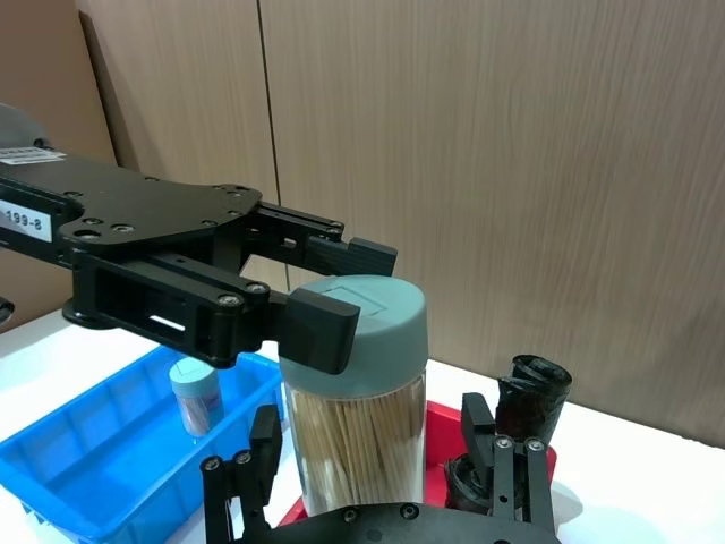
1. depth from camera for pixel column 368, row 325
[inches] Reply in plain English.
That's 5 inches.
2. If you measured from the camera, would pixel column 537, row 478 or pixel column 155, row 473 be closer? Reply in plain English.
Pixel column 537, row 478 is nearer.
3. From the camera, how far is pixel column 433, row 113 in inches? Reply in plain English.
It's about 20 inches away.
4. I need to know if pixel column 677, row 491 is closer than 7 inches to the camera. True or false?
false
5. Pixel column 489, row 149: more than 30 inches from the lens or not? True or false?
false
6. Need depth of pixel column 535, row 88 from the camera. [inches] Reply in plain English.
The camera is 18 inches from pixel column 535, row 88.
